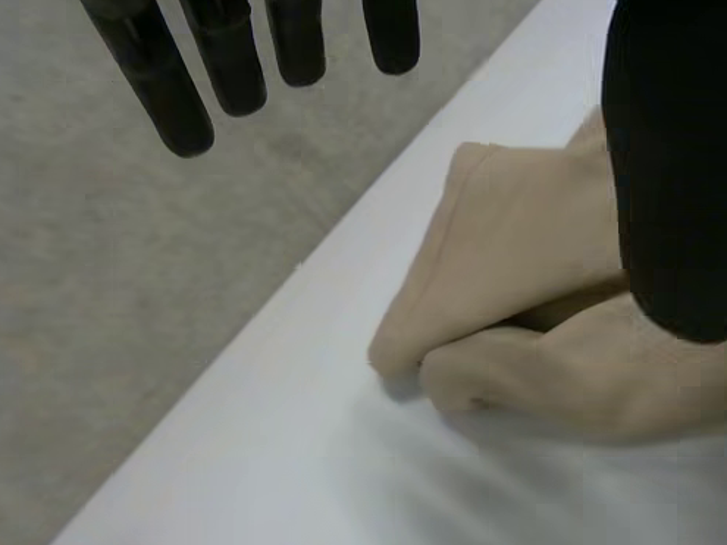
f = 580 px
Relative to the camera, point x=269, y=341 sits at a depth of 58.9 centimetres.
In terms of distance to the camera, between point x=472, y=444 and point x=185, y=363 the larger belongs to point x=185, y=363.
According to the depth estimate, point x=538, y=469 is 26.3 centimetres from the camera.
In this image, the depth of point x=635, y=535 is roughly 21.4 centimetres.
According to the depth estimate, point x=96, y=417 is 61.8 centimetres from the camera.
